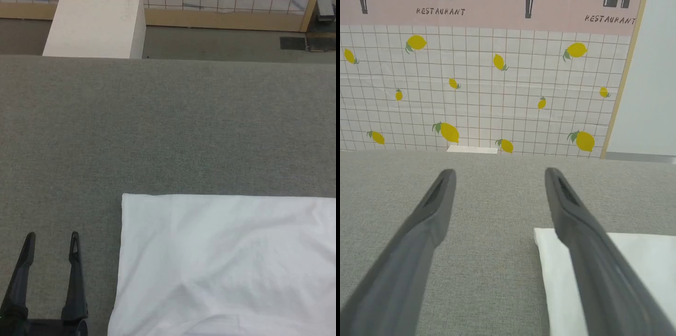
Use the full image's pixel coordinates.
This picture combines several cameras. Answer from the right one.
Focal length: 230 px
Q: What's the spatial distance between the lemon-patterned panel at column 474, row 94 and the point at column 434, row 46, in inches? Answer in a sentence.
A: The Euclidean distance from the lemon-patterned panel at column 474, row 94 to the point at column 434, row 46 measures 9.1 in.
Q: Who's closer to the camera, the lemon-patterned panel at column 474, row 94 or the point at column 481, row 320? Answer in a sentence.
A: Between the lemon-patterned panel at column 474, row 94 and the point at column 481, row 320, the one closer to the camera is the point at column 481, row 320.
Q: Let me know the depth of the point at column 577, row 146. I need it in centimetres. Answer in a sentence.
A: The estimated depth of the point at column 577, row 146 from the camera is 104.0 cm.
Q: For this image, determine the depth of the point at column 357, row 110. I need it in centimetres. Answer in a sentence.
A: The estimated depth of the point at column 357, row 110 from the camera is 97.0 cm.
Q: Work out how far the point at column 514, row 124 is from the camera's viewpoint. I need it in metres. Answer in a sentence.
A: Looking through the camera, the point at column 514, row 124 is about 0.995 m away.
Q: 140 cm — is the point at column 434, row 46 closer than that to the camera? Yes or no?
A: Yes.
